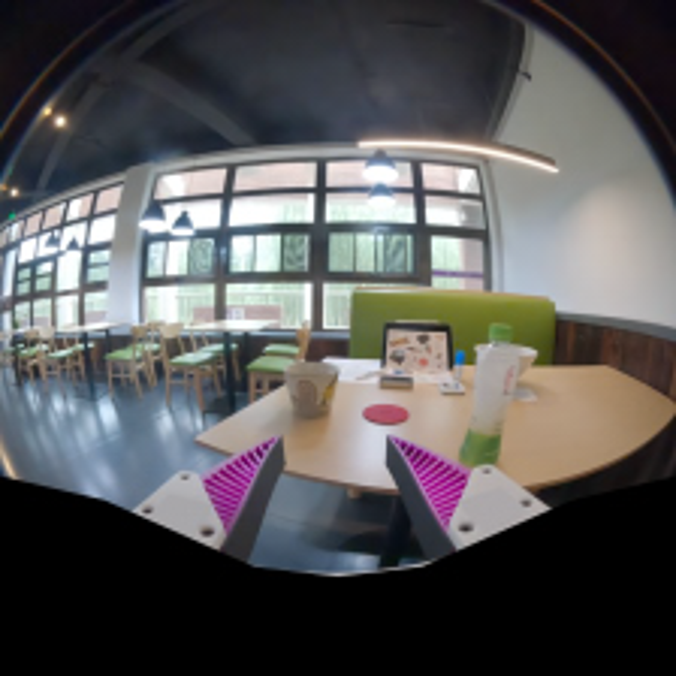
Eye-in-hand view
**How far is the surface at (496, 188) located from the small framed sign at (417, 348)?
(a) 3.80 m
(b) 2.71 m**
(b) 2.71 m

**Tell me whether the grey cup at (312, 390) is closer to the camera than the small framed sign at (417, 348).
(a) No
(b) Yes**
(b) Yes

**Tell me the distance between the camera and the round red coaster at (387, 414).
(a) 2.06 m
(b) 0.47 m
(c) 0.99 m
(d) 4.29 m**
(b) 0.47 m

